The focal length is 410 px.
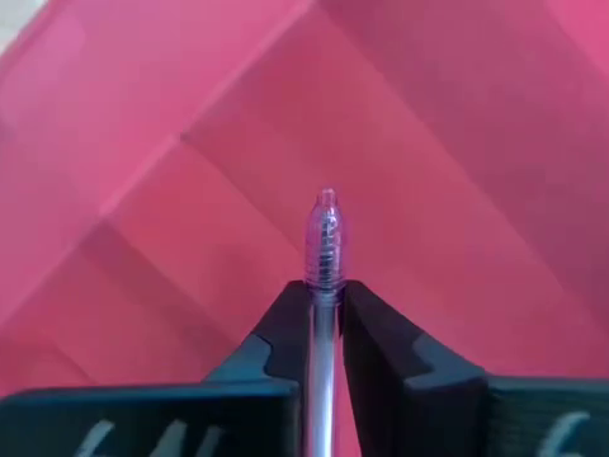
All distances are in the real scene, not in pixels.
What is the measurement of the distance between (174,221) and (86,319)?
4.5cm

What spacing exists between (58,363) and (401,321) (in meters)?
0.116

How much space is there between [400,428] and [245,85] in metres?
0.093

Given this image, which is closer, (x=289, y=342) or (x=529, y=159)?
(x=289, y=342)

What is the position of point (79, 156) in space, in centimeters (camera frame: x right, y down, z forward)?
(-6.6, -2.1, 11.8)

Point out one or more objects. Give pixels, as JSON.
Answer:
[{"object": "clear-grey pen", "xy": [322, 241]}]

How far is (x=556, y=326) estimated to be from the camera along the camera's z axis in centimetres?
13.2

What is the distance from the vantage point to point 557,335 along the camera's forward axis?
0.132m

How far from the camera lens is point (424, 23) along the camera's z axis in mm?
113

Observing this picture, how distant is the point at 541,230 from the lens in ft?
0.411

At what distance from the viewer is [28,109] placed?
116 mm

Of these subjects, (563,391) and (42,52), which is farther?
(42,52)

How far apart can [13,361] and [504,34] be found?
181mm

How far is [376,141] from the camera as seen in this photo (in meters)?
0.119

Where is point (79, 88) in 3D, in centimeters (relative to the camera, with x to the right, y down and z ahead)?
(-6.5, -4.0, 11.5)

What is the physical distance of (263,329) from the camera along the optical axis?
77 mm

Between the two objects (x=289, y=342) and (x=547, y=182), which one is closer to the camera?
(x=289, y=342)

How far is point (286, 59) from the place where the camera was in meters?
0.114
